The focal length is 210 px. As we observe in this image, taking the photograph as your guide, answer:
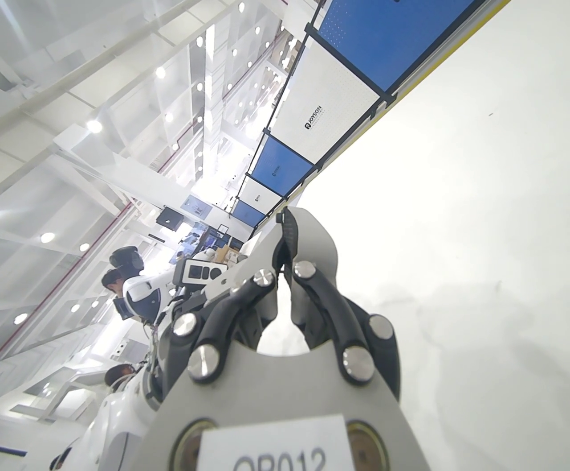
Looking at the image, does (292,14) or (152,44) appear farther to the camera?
(292,14)

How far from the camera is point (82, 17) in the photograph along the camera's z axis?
152.57 inches

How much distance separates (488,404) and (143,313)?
1.75 metres

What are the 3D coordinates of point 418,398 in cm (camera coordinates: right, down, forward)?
(8.7, 11.4, 13.2)

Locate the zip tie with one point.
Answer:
(281, 217)

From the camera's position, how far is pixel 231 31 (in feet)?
20.91

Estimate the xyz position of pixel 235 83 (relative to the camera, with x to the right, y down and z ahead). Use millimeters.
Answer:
(-1896, -5176, 7242)

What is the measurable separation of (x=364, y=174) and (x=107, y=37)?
710.2 cm

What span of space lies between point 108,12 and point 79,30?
73.7 cm

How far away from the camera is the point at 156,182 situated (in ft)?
16.17

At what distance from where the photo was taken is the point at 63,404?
4.76 metres

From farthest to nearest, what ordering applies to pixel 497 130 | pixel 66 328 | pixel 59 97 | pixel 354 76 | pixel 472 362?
1. pixel 66 328
2. pixel 59 97
3. pixel 354 76
4. pixel 497 130
5. pixel 472 362

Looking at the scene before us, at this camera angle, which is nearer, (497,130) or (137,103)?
(497,130)

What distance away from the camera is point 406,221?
224 millimetres

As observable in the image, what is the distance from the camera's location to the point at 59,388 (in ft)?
16.25

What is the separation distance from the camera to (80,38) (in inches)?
158.15

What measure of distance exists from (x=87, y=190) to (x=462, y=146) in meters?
7.40

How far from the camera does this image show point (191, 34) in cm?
521.7
